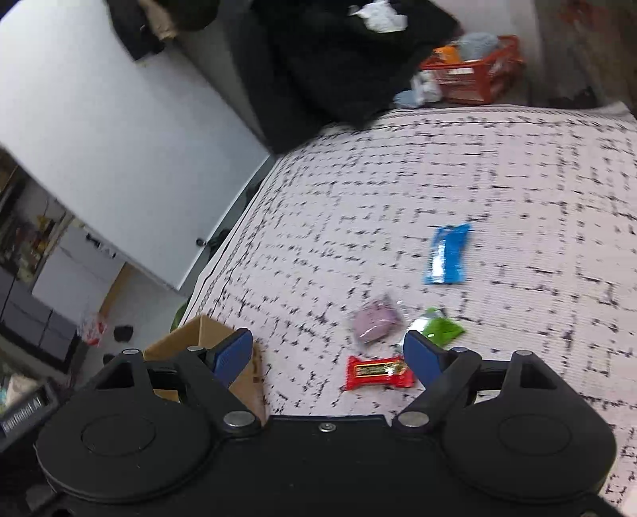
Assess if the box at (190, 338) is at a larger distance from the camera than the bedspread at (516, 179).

Yes.

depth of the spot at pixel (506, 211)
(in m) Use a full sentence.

In this image, the depth of the spot at pixel (506, 211) is roughly 0.268 m.

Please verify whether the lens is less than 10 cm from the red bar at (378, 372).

No.

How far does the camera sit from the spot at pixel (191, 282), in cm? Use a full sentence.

The distance between the lens and the spot at pixel (191, 282) is 137.5 cm.

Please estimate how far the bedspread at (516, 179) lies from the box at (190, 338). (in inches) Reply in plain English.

Straight-line distance, the bedspread at (516, 179) to the box at (190, 338): 16.8 in.

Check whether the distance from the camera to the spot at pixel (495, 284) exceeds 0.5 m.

No.

